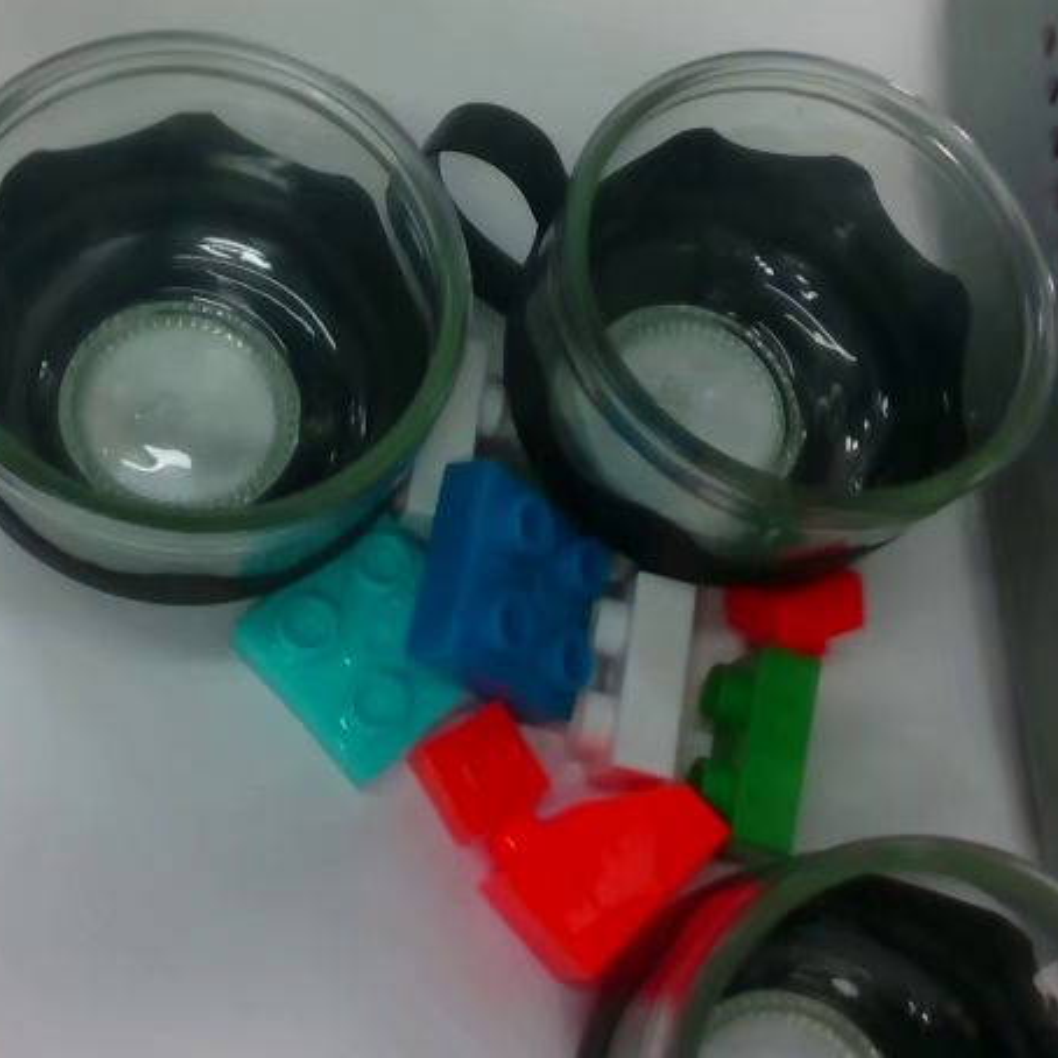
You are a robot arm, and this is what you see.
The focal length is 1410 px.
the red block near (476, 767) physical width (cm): 1.6
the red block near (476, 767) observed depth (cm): 21.2
